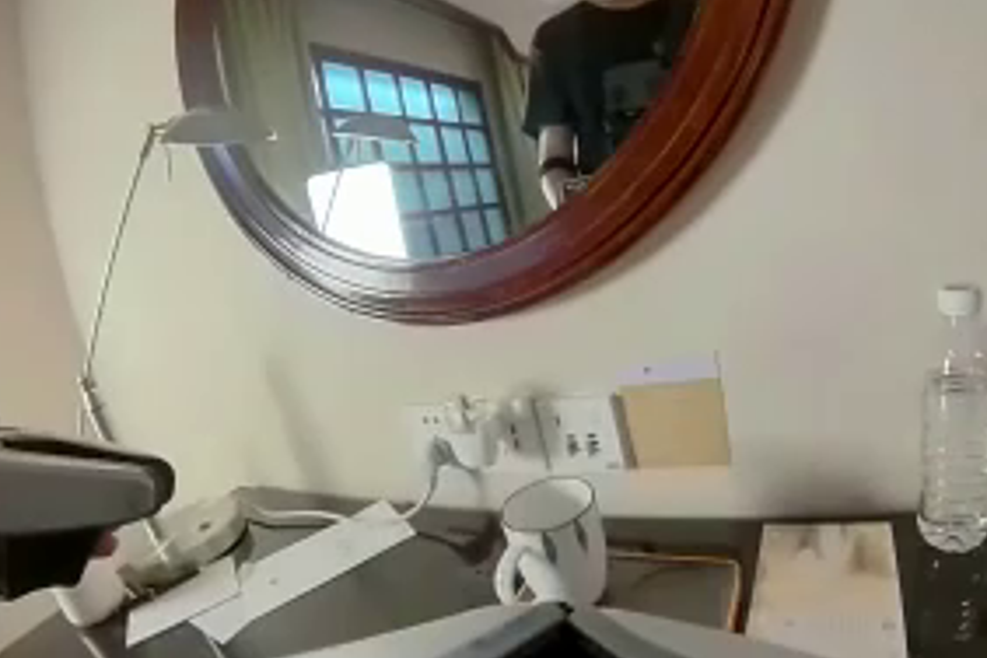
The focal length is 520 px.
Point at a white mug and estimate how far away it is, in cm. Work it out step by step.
Location: (554, 537)
Endpoints: (507, 537), (605, 541)
Span in the image = √((605 − 507)² + (541 − 537)²) = 98 px
True span ≈ 7.6 cm
Distance from the camera = focal length × true span / span in the image = 520 × 7.6 / 98 = 40.3 cm
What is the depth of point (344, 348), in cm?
65.7
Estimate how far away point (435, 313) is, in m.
0.552
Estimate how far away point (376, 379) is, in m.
0.650
